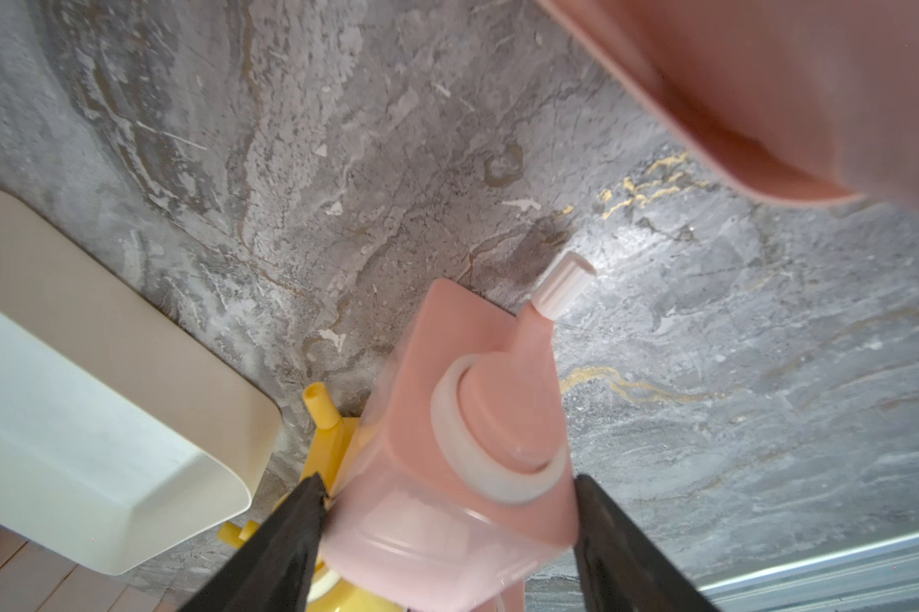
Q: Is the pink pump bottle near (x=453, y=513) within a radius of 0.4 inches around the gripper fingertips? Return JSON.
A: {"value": false}
